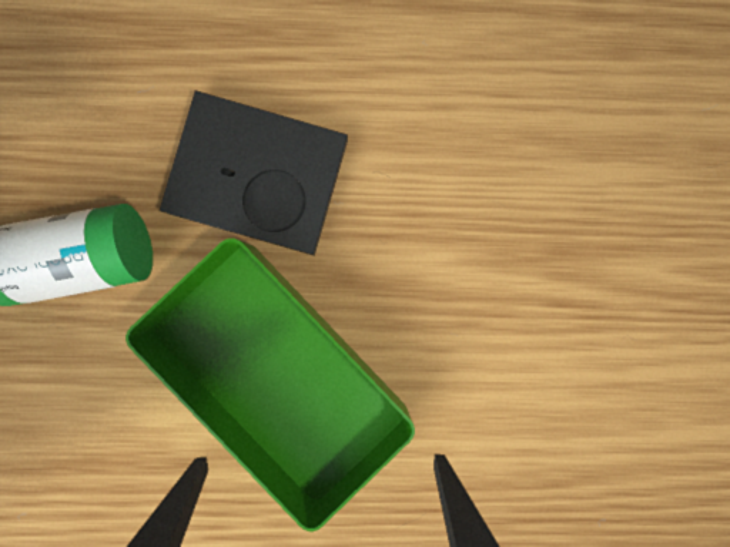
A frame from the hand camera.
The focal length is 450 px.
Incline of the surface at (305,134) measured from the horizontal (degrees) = 0
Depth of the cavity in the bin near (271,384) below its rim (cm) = 3.3
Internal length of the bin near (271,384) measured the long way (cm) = 14.7
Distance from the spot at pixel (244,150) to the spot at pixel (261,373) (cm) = 13.5
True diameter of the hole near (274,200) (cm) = 3.8
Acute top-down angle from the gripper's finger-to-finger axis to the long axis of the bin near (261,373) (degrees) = 47
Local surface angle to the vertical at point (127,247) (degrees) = 0
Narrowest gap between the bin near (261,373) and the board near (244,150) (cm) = 0.4
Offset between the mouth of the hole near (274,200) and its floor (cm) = 0.5
